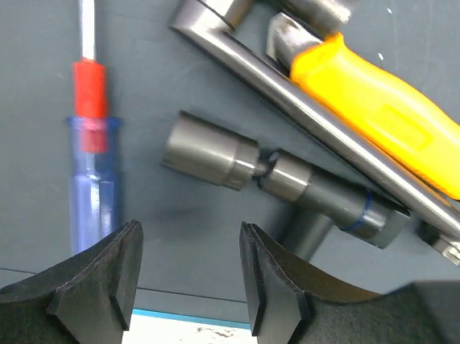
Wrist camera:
With respect to the fingers, the screwdriver near x=93, y=130 is located on the left.
Ignoring sideways offset, the screwdriver near x=93, y=130 is ahead of the fingertips along the approach axis by 3.8 cm.
